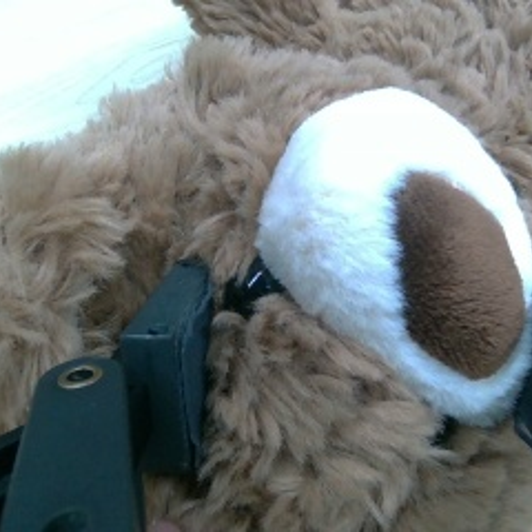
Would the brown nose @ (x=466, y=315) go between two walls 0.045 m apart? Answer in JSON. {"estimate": true}
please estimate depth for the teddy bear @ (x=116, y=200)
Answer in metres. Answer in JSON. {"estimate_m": 0.092}
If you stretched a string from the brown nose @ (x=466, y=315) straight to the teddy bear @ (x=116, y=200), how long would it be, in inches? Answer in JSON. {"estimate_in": 2.7}
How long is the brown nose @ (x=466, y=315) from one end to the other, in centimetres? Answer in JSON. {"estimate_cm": 3.3}
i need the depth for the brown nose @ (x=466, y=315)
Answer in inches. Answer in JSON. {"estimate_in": 3.1}
